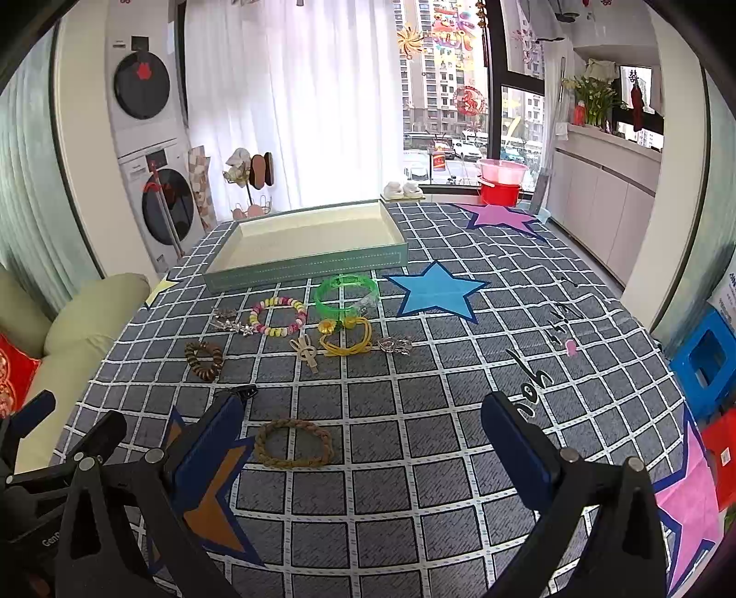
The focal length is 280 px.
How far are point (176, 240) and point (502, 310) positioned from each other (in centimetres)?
146.1

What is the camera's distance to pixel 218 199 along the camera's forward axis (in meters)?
1.887

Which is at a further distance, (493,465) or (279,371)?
(279,371)

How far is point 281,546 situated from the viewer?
0.133 meters

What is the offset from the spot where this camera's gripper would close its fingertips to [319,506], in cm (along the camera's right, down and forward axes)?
(-2.9, 9.3, 2.9)

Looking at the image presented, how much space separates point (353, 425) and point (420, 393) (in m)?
0.061

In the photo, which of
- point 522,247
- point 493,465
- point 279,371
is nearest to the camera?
point 493,465

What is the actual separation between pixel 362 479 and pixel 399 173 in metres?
1.978

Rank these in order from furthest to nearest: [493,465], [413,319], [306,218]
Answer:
[306,218] > [413,319] > [493,465]

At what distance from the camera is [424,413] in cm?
21.0

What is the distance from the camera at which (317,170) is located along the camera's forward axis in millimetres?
1780

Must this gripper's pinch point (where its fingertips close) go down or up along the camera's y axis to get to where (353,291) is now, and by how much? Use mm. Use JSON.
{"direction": "up", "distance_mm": 64}

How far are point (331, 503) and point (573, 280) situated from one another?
16.46 inches

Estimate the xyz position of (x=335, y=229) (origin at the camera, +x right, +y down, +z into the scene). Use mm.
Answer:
(-45, -152, 493)

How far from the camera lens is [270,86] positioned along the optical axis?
4.528 ft

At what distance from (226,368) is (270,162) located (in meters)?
1.853

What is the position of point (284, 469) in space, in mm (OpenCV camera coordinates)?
(-55, 113, 180)

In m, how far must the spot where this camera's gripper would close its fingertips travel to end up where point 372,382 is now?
0.111

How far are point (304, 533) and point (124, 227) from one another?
1216 mm

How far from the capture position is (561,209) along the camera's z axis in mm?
1593

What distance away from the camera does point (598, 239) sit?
1.248 metres

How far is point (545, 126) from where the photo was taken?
57.42 inches

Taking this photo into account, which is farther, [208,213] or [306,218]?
[208,213]

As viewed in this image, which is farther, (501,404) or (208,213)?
(208,213)

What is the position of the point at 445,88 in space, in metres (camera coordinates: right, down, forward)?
(0.608, -1.618, 1.483)

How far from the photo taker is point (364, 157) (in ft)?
5.647

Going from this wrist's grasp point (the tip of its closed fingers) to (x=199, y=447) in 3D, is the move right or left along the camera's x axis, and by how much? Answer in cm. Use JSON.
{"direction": "left", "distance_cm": 5.0}
